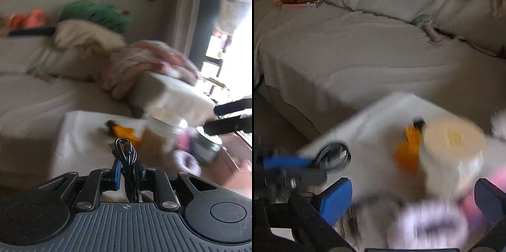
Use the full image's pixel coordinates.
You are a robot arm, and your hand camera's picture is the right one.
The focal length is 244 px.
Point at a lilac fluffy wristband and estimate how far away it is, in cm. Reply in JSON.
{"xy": [428, 225], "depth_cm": 23.6}
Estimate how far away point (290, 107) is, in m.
0.895
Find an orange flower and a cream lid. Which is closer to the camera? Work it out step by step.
Orange flower: at (407, 151), depth: about 34.0 cm
Cream lid: at (454, 151), depth: about 24.8 cm
Compare the depths: 24.8 < 34.0
Closer to the camera: cream lid
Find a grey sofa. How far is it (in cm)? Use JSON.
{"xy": [360, 50], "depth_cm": 79.5}
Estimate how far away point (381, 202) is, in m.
0.305
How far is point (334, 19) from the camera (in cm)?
105.8
